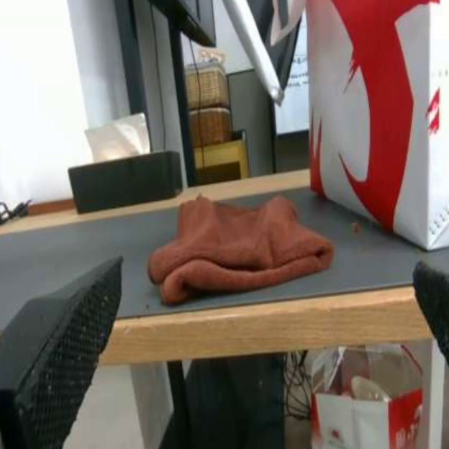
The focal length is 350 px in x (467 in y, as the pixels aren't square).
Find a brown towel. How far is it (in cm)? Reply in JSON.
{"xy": [227, 247], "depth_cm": 25.5}
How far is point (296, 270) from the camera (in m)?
0.246
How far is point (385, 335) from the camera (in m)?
0.209
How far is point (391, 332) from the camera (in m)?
0.207
